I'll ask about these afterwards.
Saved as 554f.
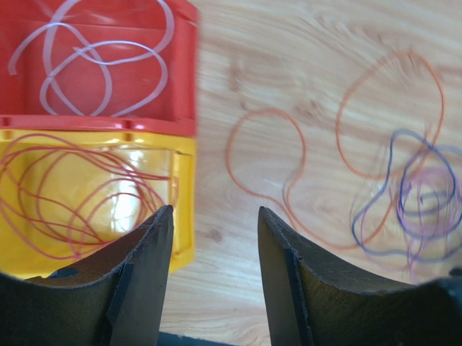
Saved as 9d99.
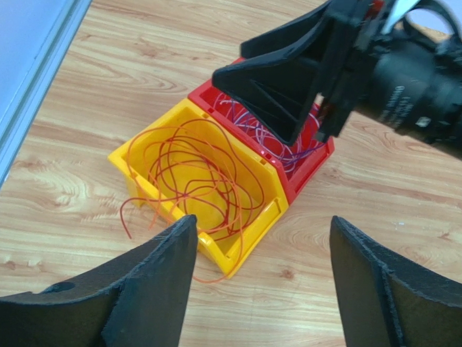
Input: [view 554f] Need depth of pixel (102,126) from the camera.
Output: Estimated at 23.4 centimetres.
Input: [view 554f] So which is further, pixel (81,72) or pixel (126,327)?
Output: Pixel (81,72) is farther.
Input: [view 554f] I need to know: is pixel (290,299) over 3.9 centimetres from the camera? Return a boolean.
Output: True
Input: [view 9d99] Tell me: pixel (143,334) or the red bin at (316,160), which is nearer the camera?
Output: Pixel (143,334) is the nearer one.
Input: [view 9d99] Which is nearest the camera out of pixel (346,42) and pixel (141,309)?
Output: Pixel (141,309) is closer.
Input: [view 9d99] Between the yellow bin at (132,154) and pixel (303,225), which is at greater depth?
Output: Pixel (303,225), it's more distant.
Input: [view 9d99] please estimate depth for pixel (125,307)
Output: Roughly 7.5 centimetres.
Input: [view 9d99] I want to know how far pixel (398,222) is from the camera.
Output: About 48.0 centimetres from the camera.
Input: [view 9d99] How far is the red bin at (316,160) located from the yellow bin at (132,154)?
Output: About 24.3 centimetres.
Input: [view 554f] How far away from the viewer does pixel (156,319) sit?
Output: Pixel (156,319) sits about 10.7 centimetres away.
